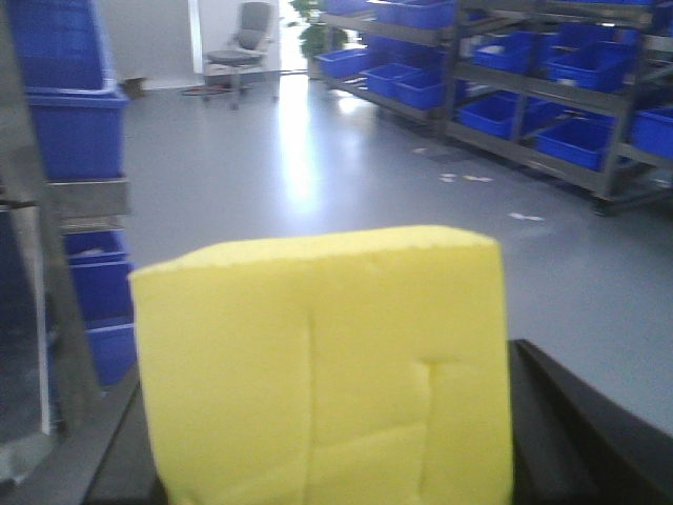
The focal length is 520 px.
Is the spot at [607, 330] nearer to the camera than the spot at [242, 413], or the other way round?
spot at [242, 413]

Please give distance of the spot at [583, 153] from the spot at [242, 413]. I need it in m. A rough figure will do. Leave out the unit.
3.1

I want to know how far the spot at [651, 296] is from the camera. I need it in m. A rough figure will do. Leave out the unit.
2.0

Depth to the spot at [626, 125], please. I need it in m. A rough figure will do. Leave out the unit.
2.6

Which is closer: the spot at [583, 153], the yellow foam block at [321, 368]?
yellow foam block at [321, 368]

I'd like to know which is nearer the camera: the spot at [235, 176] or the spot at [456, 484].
spot at [456, 484]

